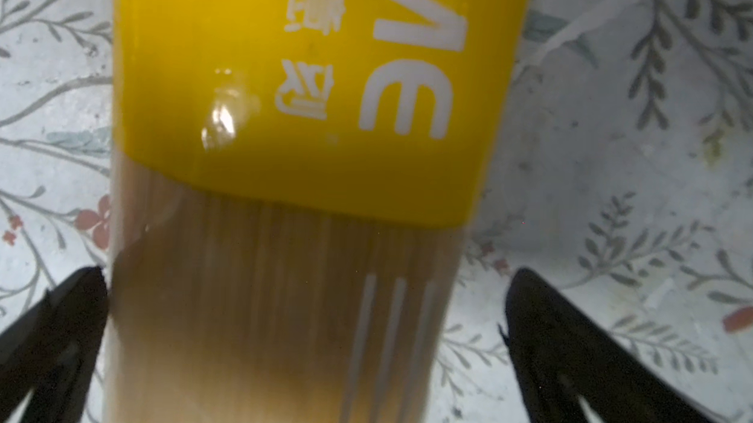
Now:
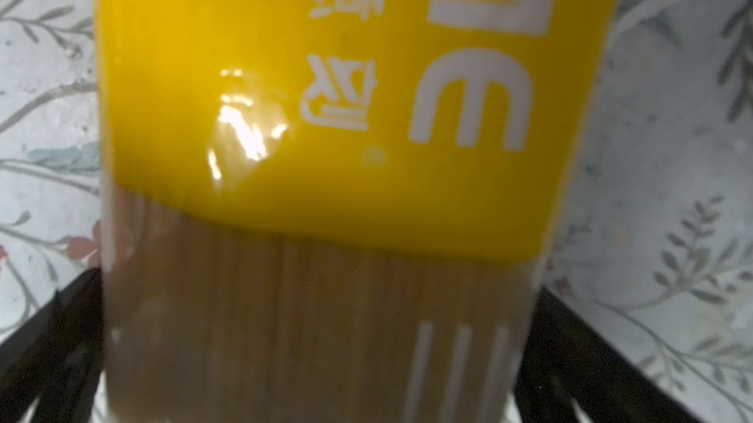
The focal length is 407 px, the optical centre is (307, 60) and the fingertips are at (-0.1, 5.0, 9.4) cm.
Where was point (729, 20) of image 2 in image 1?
[636, 44]
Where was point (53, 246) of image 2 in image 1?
[63, 217]
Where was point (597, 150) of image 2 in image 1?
[529, 150]
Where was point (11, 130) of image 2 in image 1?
[32, 115]
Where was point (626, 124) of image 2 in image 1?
[553, 128]
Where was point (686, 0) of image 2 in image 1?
[601, 27]
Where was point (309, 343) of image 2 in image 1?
[278, 290]
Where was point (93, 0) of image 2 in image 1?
[111, 8]
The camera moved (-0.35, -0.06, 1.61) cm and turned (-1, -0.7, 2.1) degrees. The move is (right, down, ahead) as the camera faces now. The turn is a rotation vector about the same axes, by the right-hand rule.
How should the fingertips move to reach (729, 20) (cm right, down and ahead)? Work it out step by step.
Match in image 1: (636, 44)
Lens distortion: small
With the camera's turn undone = (636, 44) rotated by (1, 0.7, -2.1) degrees = (644, 24)
Disparity in x = 644 − 729 = -85 px
Pixels from centre = 644 − 307 = 337 px
Depth = (focal length × move right − pixels from centre × move ahead) ÷ disparity = (407 × (-0.35) − 337 × 1.61) ÷ (-85) = (-142.45 − 542.57) ÷ (-85) = -685.02 ÷ (-85) = 8.1 cm
Right of the camera = (x − centre x) × depth ÷ focal length = (729 − 307) × 8.1 ÷ 407 = 8.4 cm
Down from the camera = (y − centre y) × depth ÷ focal length = (20 − 60) × 8.1 ÷ 407 = -0.8 cm
From the fingertips = (right, down, depth) − fingertips = (8.4, -0.8, 8.1) − (-0.1, 5.0, 9.4) = (8.5, -5.8, -1.3) cm
Is that point where the fingertips would close? no
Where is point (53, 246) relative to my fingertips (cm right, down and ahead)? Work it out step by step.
Match in image 1: (63, 217)
Lens distortion: small
With the camera's turn undone = (63, 217) rotated by (1, 0.7, -2.1) degrees = (77, 216)
Disparity in y = 216 − 246 = -30 px
Pixels from centre = 216 − 60 = 156 px
Depth = (focal length × move down − pixels from centre × move ahead) ÷ disparity = (407 × (-0.06) − 156 × 1.61) ÷ (-30) = (-24.42 − 251.16) ÷ (-30) = -275.58 ÷ (-30) = 9.2 cm
Right of the camera ≈ -5.7 cm
Down from the camera ≈ 3.9 cm
From the fingertips = (right, down, depth) − fingertips = (-5.7, 3.9, 9.2) − (-0.1, 5.0, 9.4) = (-5.6, -1.1, -0.2) cm
Is that point where the fingertips would close? no
